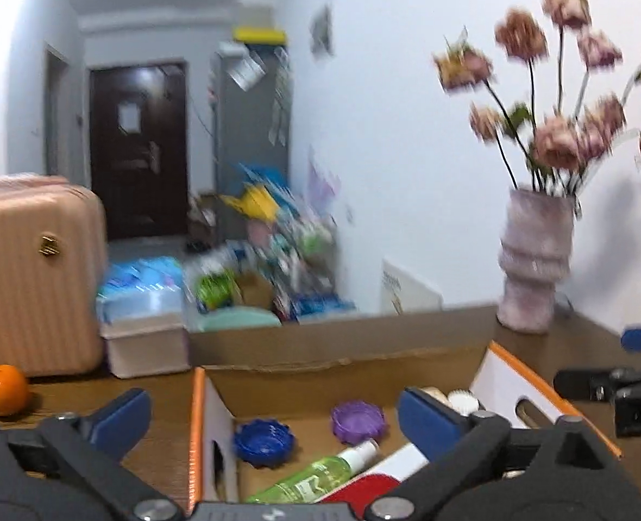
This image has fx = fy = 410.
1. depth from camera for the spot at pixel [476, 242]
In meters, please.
1.106 meters
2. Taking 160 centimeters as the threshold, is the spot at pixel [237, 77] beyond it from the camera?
Yes
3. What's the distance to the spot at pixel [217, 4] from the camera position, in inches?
141.6 inches
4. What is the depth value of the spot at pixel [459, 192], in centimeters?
116.4 centimeters
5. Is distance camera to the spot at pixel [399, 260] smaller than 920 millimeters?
No
